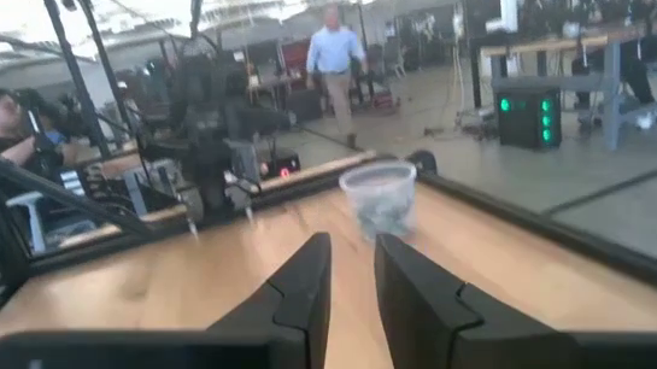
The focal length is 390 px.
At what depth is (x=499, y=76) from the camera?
3799mm

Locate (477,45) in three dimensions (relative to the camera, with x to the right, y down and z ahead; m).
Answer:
(1.535, -1.432, 4.058)

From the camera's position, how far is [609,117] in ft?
9.833

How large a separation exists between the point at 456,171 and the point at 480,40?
162.5cm

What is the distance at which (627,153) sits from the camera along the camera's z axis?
281.1 centimetres

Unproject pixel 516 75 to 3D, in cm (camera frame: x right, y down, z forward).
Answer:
(179.3, -104.1, 376.9)

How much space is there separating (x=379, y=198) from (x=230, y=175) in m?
0.370

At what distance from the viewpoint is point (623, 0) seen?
3.044 meters

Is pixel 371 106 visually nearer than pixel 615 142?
No

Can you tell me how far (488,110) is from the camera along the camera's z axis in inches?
166.02

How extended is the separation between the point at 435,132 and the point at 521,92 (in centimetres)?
113.0

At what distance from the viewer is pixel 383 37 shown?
484.4 cm

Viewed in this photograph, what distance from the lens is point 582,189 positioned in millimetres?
2440

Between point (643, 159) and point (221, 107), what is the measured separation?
308.1 cm

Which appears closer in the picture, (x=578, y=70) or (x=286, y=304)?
(x=286, y=304)

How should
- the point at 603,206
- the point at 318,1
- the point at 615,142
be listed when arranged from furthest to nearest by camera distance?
the point at 318,1, the point at 615,142, the point at 603,206

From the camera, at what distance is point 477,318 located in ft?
0.202

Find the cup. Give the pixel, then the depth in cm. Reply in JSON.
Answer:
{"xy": [379, 197], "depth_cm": 50.2}
